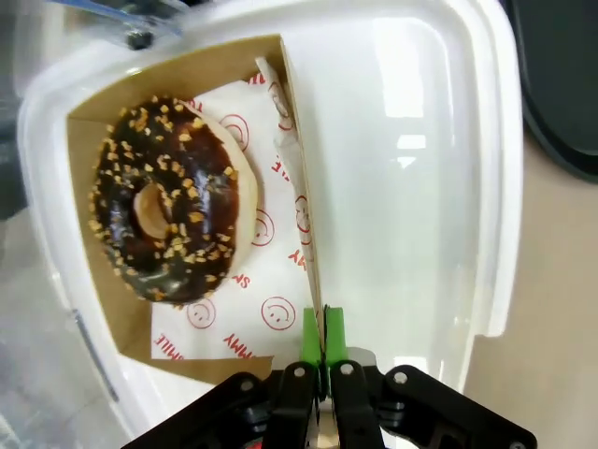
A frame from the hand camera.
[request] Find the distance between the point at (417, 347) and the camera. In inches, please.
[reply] 7.0 in
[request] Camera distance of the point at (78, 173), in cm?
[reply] 14.4 cm
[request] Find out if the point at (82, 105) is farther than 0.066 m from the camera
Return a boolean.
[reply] true
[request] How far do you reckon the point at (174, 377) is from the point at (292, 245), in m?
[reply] 0.174 m
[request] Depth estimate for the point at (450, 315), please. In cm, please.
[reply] 16.8 cm
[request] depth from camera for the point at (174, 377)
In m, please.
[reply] 0.243 m
